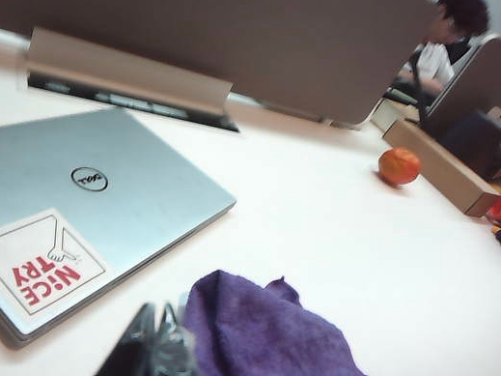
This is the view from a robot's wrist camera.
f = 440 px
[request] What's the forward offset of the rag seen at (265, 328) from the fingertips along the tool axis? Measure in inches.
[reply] 8.1 in
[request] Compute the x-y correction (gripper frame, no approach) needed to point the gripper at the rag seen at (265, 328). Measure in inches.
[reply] 2.6 in to the right, then 10.2 in down
